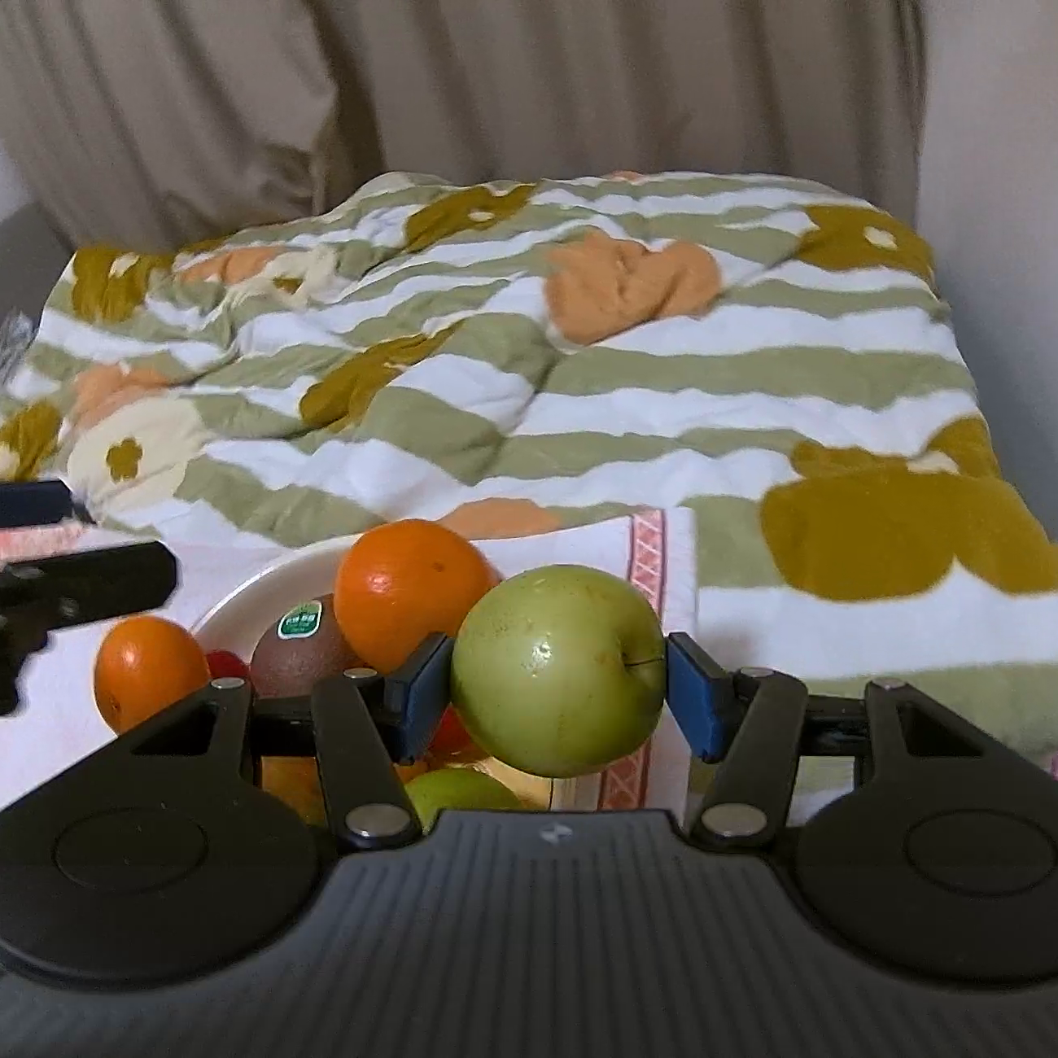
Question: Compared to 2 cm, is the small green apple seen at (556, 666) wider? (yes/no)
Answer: yes

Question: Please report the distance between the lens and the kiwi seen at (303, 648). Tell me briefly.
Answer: 21.2 cm, roughly.

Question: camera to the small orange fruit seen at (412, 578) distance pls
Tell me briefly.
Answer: Approximately 20.1 cm.

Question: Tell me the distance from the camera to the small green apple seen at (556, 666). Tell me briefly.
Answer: Somewhere near 11.5 cm.

